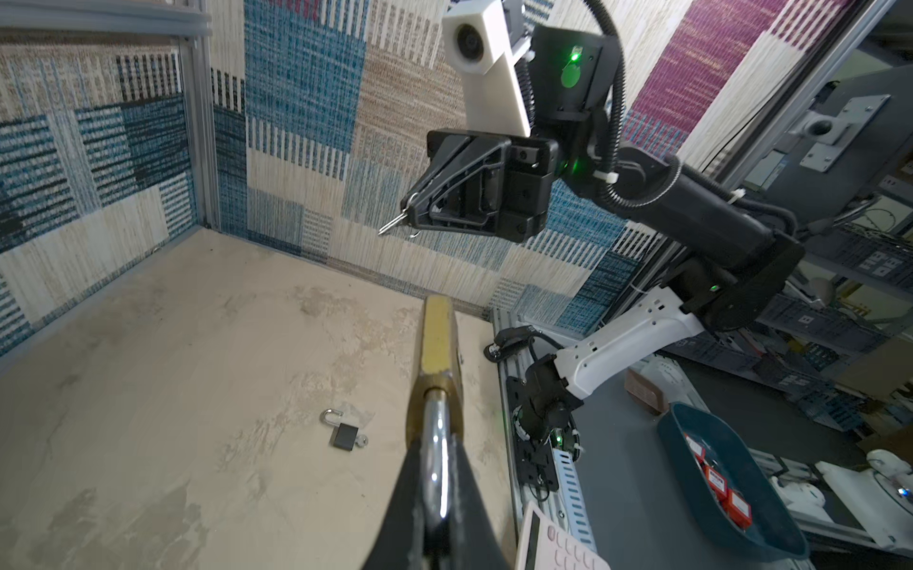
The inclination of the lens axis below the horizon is 34 deg.
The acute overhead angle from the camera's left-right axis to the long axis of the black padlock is 21 deg.
